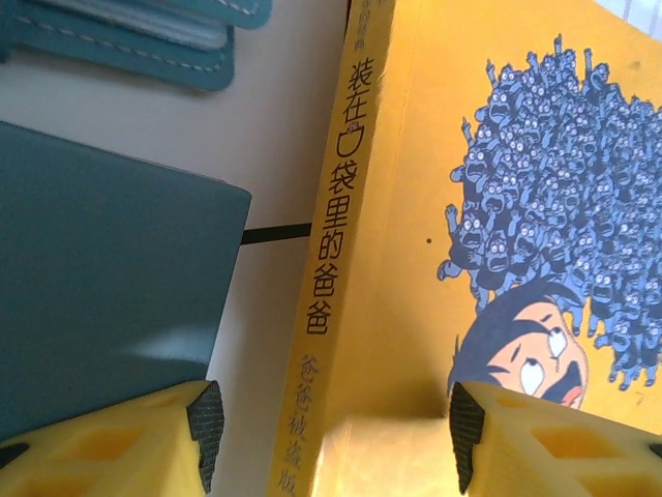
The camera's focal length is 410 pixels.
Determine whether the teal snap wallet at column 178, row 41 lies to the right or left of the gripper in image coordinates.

Left.

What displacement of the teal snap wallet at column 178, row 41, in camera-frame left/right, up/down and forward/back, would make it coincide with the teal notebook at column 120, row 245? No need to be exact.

Left 1 cm, then down 4 cm, then back 0 cm.

